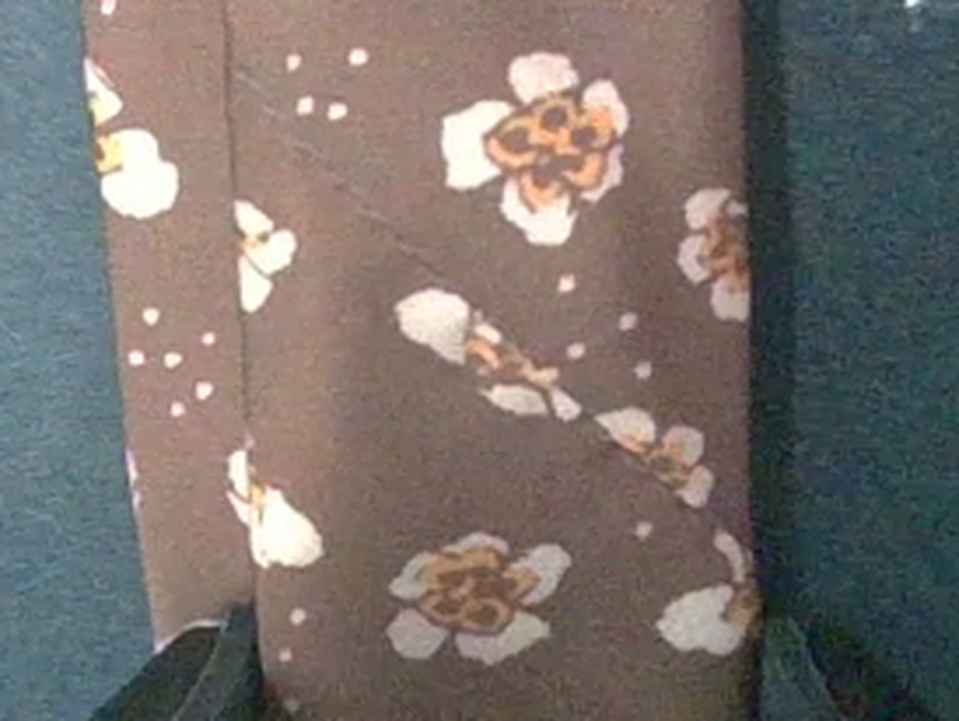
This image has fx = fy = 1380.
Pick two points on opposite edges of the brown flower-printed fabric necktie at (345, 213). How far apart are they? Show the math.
True size ≈ 4.2 cm
Endpoints: (111, 221), (744, 200)
Apparent size = √((744 - 111)² + (221 - 200)²) = 633 px
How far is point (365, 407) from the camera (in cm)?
8.5
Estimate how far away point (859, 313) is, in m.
0.094
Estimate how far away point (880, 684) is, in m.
0.078
